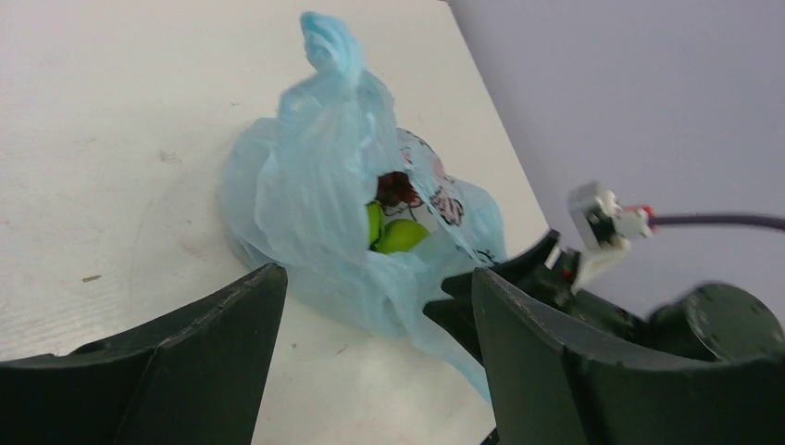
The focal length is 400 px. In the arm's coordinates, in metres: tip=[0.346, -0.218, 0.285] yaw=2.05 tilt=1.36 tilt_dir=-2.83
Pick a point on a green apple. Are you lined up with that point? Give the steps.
Green apple: at (404, 231)
Spot straight below the gripper: (192, 346)
Error right in the image ≈ 0.144 m
Error up in the image ≈ 0.110 m
Image right, in the arm's axes = (cos(yaw), sin(yaw)) = (cos(2.05), sin(2.05)) = (-0.461, 0.887)
Image up, in the arm's axes = (-sin(yaw), cos(yaw)) = (-0.887, -0.461)
Move = error right * image right + error up * image up = 0.144 * (-0.461, 0.887) + 0.110 * (-0.887, -0.461) = (-0.164, 0.077) m
New position = tip + move = (0.346, -0.218) + (-0.164, 0.077) = (0.182, -0.141) m
Length of the move = sqrt((-0.164)^2 + 0.077^2) = 0.181 m
Lined up (within 0.02 m)? 0.181 >= 0.02, so no
